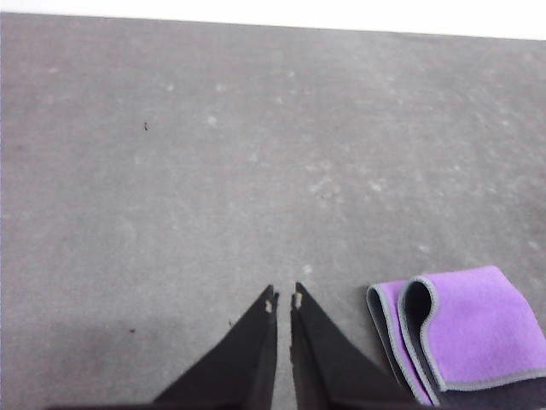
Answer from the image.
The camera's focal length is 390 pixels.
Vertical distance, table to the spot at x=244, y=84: 0.0 cm
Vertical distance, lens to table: 29.7 cm
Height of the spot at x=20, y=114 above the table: 0.0 cm
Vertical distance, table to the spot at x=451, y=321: 3.2 cm
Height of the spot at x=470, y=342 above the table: 1.6 cm
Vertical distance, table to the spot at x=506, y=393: 1.6 cm
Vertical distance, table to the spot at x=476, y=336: 1.9 cm
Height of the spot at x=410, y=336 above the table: 2.3 cm
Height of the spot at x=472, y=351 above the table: 1.6 cm
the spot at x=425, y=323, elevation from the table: 3.2 cm
